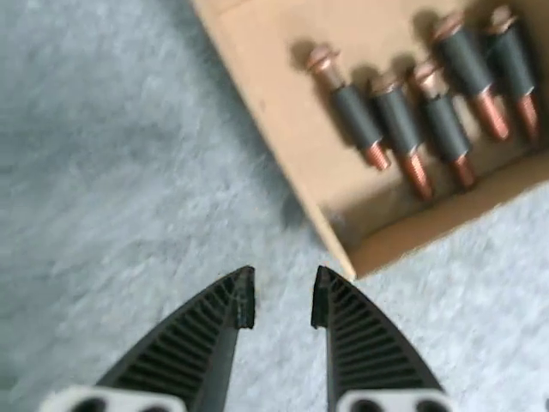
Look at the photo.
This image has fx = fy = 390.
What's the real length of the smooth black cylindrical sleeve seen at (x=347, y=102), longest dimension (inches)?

about 1.3 inches

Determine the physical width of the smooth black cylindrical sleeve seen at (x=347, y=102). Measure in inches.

about 0.5 inches

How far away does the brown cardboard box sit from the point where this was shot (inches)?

about 8.2 inches

